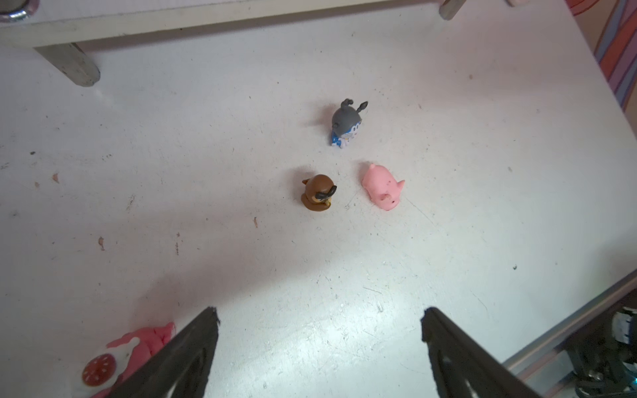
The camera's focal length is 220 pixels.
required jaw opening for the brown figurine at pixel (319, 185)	2.6 cm.
